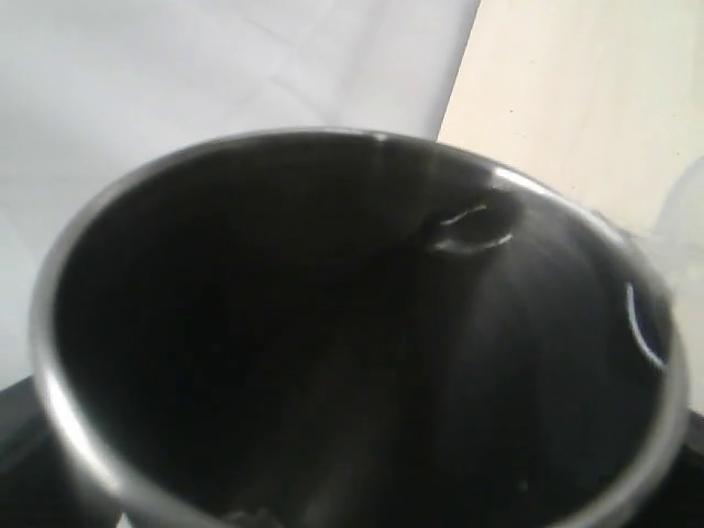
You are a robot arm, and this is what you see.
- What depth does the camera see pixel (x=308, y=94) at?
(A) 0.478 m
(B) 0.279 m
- (A) 0.478 m
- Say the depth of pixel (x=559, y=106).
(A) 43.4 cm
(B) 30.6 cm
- (A) 43.4 cm
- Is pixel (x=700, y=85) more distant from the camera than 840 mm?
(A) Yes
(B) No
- (B) No
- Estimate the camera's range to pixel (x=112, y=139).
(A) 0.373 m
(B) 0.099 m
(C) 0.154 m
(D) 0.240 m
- (A) 0.373 m
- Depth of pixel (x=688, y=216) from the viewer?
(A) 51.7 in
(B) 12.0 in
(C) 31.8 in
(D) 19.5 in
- (B) 12.0 in
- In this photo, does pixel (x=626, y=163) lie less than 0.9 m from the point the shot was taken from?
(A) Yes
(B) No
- (A) Yes
